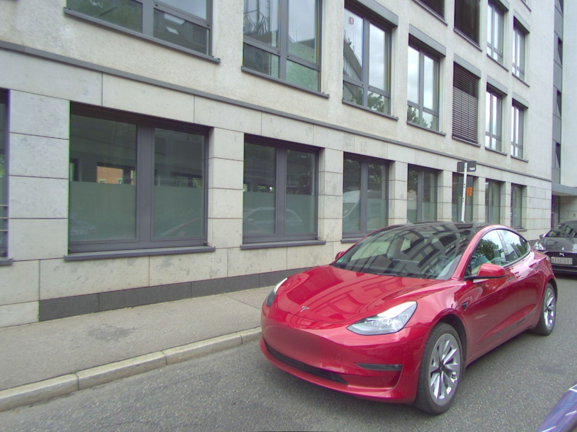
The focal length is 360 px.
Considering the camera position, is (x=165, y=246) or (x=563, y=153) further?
(x=563, y=153)

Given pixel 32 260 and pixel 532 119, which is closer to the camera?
pixel 32 260

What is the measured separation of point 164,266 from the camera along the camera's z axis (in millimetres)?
5577

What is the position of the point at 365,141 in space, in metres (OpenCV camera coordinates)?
(1.88, -1.75, 8.65)

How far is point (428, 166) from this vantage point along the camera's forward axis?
35.7 ft

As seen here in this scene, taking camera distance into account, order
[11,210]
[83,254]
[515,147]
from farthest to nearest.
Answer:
1. [515,147]
2. [83,254]
3. [11,210]

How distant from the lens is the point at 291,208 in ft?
24.8

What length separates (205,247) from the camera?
5.94m

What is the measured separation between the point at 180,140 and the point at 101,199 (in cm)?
349

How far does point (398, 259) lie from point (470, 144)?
9.51 meters

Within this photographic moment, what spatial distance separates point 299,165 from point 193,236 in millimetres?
6789

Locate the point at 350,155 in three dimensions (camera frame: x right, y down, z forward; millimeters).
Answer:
(1509, -1413, 8627)

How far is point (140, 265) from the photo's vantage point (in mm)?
5350

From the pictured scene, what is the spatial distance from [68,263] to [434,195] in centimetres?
1032

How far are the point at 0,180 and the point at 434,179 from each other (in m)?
11.0

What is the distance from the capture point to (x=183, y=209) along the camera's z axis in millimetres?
5972

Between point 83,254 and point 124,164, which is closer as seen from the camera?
point 83,254

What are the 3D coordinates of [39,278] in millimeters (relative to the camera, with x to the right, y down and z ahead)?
(-3128, 756, 4557)

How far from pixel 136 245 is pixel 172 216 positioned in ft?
2.35

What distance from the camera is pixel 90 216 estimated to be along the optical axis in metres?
5.12

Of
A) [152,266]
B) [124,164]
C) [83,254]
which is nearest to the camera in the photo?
[83,254]

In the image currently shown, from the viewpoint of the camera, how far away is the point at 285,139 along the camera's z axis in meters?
7.25

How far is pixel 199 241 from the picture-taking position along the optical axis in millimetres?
6121
